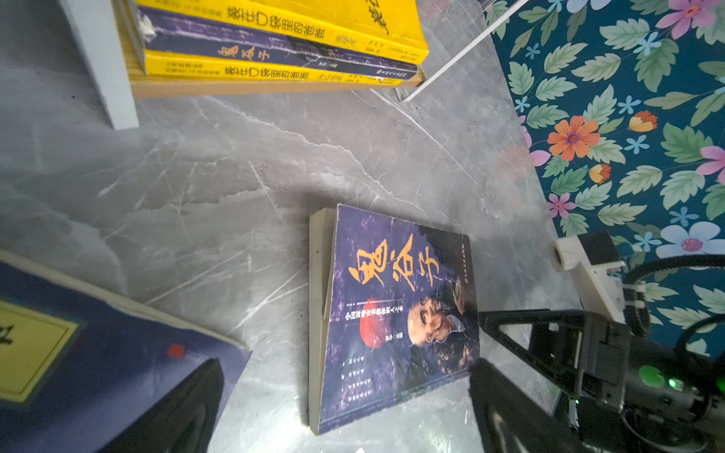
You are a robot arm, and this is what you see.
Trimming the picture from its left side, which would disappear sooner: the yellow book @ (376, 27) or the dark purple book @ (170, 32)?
the dark purple book
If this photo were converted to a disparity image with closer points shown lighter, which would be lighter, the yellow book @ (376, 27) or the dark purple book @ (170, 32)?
the dark purple book
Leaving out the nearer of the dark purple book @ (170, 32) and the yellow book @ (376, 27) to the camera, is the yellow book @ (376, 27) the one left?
yes
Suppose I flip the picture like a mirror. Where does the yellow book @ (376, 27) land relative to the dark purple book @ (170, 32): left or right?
left
